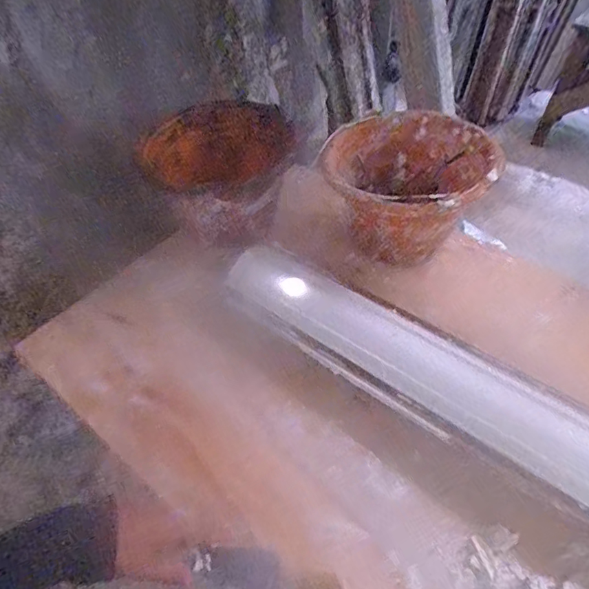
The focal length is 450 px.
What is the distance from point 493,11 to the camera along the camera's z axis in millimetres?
2354

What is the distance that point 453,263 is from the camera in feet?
2.377

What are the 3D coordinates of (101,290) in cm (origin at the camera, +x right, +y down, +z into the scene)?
(-31.0, -0.6, 72.7)

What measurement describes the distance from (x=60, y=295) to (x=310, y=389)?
0.587 meters

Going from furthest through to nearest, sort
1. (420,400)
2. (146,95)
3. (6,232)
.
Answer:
(146,95)
(6,232)
(420,400)

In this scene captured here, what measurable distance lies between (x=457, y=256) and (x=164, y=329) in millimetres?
472

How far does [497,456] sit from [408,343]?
0.161m

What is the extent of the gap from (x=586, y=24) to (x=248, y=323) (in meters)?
2.266

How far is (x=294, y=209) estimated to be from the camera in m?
0.804

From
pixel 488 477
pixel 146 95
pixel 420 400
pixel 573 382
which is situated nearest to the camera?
pixel 488 477

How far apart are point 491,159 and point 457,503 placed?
0.456 meters

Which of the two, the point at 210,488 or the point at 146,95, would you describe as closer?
the point at 210,488

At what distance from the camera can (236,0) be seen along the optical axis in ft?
2.429

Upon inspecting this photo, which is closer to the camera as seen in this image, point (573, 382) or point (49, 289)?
point (573, 382)

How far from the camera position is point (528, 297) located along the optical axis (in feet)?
2.256

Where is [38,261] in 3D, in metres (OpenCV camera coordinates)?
(-0.476, -0.061, 0.842)

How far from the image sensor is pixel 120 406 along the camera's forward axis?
1.939 ft

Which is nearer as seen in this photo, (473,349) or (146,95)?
(473,349)

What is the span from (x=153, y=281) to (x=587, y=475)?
2.005 feet

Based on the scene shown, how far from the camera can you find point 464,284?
703 millimetres

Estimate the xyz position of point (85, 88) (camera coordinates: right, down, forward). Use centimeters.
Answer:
(-36.4, -35.9, 79.1)

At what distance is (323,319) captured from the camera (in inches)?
23.39

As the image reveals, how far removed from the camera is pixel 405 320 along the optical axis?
59.5cm
